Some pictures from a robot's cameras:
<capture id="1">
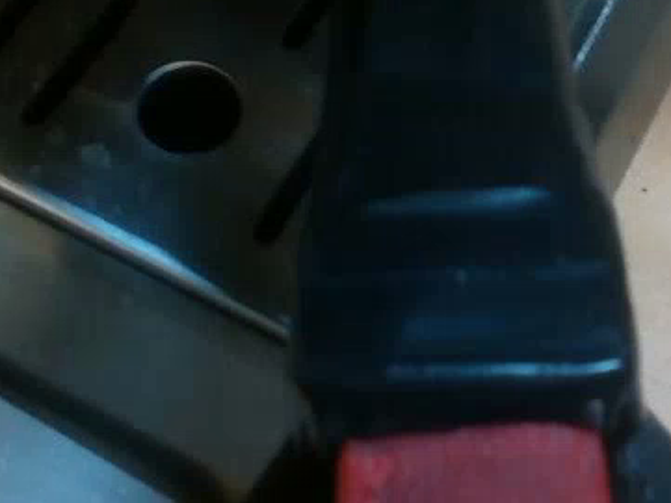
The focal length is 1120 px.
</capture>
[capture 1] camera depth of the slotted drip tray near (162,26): 22 centimetres.
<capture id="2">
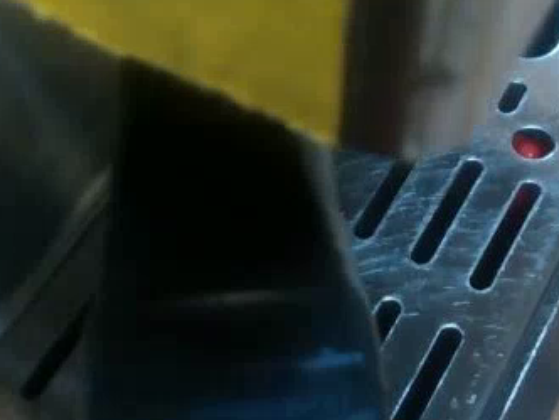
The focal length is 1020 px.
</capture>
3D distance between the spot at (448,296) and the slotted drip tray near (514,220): 3 centimetres.
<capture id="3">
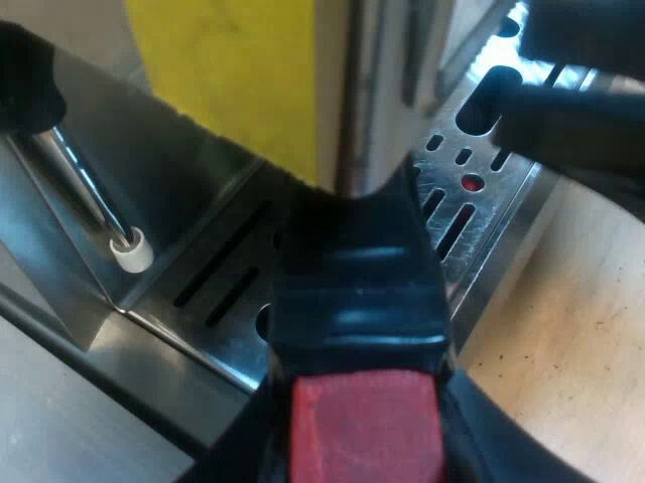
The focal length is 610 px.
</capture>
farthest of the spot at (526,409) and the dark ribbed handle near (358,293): The spot at (526,409).
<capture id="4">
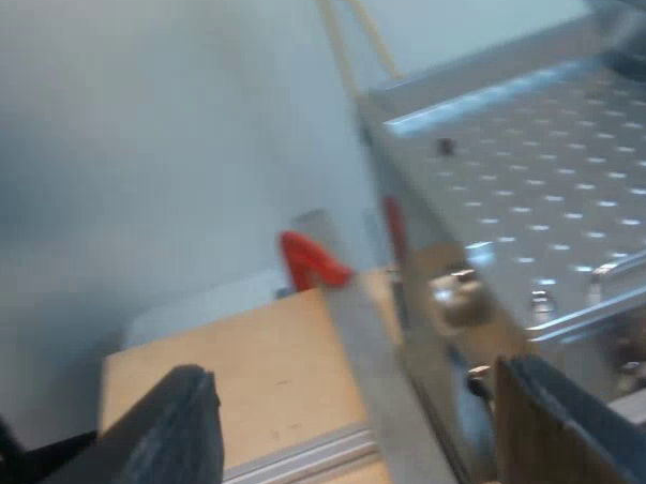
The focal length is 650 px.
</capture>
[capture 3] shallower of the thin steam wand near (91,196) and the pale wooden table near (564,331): The thin steam wand.
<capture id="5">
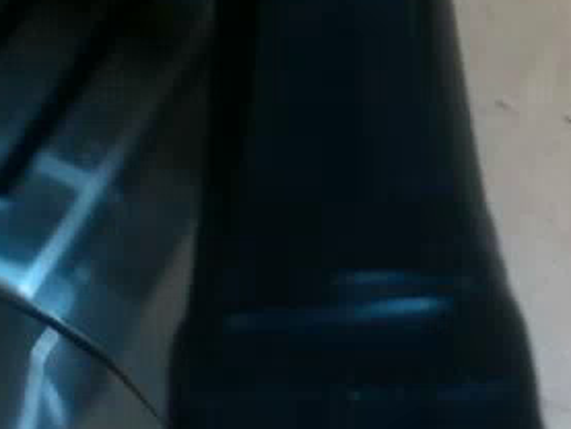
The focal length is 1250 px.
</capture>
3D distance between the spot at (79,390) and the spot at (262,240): 10 centimetres.
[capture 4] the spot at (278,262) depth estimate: 94 centimetres.
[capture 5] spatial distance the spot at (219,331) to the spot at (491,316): 2 centimetres.
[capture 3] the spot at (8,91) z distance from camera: 14 centimetres.
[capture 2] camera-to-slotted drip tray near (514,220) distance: 27 centimetres.
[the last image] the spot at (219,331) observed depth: 10 centimetres.
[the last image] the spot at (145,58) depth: 21 centimetres.
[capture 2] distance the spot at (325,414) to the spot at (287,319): 1 centimetre.
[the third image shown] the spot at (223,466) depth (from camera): 8 centimetres.
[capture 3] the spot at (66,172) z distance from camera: 19 centimetres.
